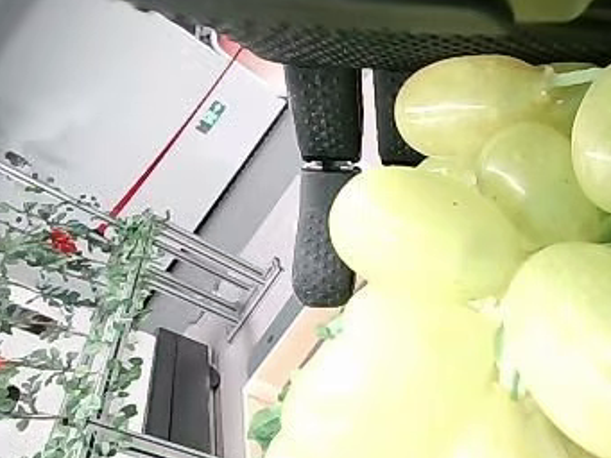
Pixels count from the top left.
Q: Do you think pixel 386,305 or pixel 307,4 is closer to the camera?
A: pixel 307,4
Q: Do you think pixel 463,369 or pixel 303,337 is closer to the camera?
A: pixel 463,369
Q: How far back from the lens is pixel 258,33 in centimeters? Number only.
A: 8.3
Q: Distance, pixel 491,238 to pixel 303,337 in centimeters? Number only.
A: 93.0
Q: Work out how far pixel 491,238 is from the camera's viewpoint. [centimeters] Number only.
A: 8.2
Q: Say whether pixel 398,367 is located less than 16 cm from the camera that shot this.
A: Yes
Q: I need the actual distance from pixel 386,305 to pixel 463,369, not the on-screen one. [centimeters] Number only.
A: 1.6
